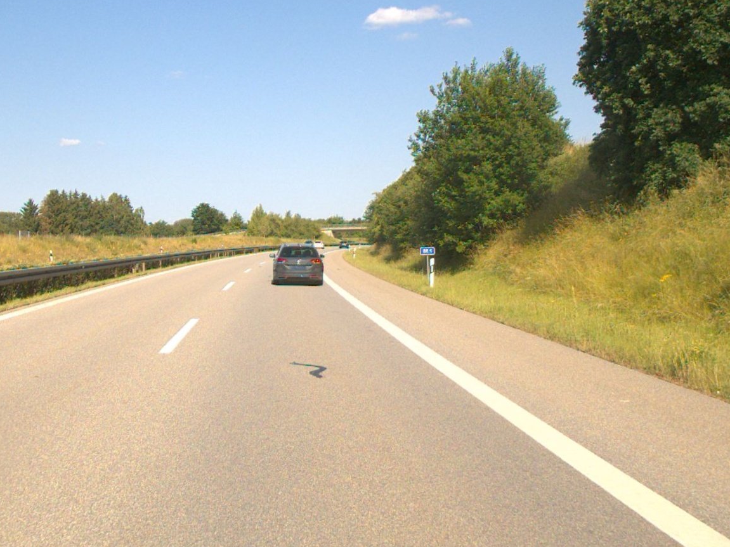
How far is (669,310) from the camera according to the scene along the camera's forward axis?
21.8 meters

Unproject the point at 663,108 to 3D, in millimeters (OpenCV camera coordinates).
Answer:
(8751, -4637, 30815)

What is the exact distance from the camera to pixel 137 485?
248 inches

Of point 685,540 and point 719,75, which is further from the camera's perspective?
point 719,75

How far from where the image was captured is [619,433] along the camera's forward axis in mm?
8404

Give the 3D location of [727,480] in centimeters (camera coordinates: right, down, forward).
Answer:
(234, 128, 692)

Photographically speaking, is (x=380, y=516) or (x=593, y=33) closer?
(x=380, y=516)

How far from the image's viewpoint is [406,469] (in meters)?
6.97

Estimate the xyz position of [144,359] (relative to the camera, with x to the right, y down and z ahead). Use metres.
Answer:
(-2.78, 1.05, 12.83)

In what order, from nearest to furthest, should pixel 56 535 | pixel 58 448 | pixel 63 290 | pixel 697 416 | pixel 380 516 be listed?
pixel 56 535 → pixel 380 516 → pixel 58 448 → pixel 697 416 → pixel 63 290

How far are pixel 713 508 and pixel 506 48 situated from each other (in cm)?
4348

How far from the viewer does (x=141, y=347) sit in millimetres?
14266

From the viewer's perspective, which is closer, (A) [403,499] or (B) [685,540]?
(B) [685,540]

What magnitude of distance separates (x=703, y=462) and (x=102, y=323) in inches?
495

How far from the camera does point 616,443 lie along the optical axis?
8.06 metres

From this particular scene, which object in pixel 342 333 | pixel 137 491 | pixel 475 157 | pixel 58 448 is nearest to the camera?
pixel 137 491

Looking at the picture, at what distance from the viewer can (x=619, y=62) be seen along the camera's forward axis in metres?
31.9

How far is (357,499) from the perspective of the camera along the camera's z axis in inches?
240

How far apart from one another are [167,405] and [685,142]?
2447 cm

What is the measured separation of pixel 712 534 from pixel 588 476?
1.37 meters

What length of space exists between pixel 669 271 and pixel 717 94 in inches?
386

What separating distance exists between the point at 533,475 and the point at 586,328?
9820 mm

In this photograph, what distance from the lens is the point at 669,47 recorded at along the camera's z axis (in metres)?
36.3
